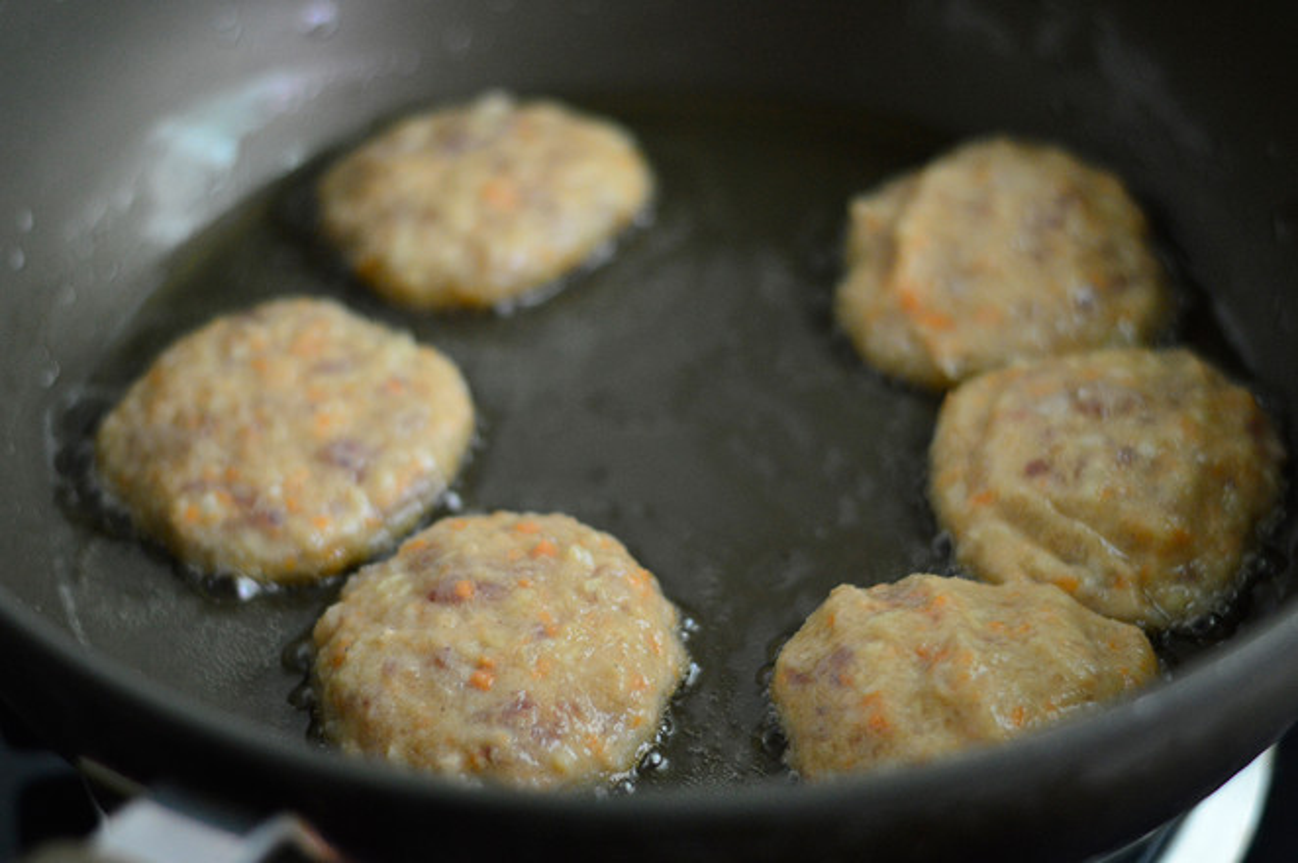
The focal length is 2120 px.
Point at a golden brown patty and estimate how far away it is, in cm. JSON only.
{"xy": [944, 669], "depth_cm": 35.9}
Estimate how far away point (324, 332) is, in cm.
43.3
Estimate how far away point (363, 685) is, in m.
0.367
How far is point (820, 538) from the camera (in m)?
0.408
